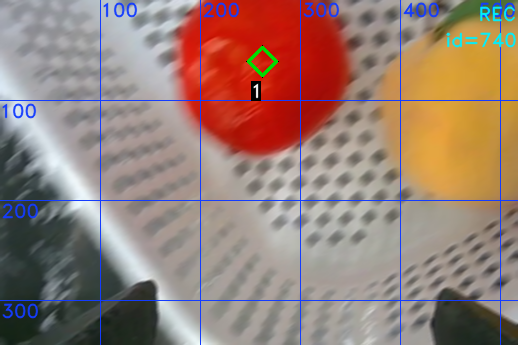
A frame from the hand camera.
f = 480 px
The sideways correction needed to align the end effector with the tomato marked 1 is 0.011 m to the left.
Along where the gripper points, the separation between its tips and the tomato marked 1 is 0.091 m.
